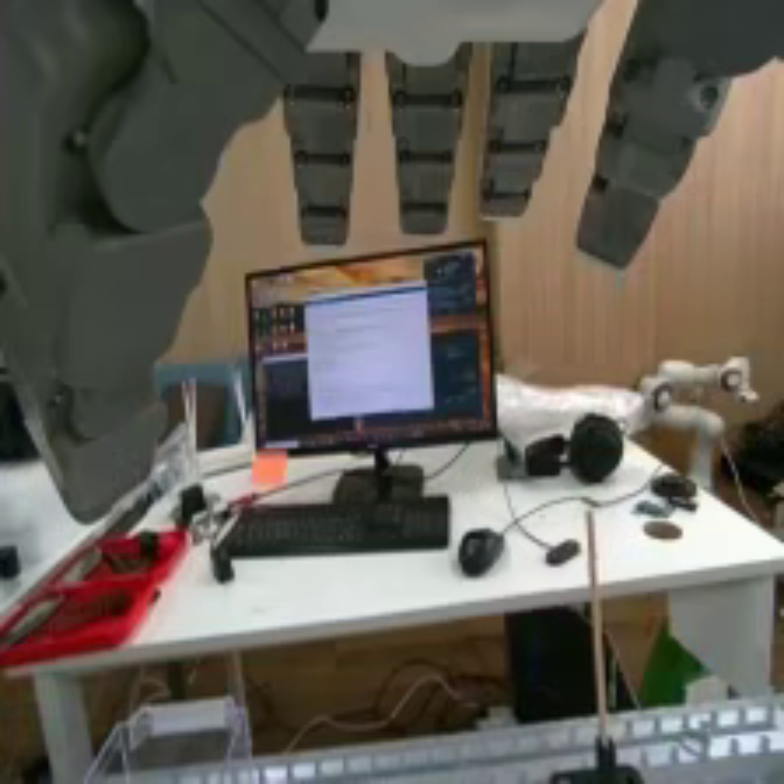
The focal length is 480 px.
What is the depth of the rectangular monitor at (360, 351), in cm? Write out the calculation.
Actual size ~ 53.4 cm
Edges: (254, 360), (491, 341)
Size in pixels = sqrt((491 - 254)**2 + (360 - 341)**2) = 238 px
Depth = focal length * actual size / size in pixels = 480 * 53.4 / 238 = 107.7 cm
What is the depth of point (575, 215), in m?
2.44
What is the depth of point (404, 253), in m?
1.06
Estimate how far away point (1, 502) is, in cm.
93.1
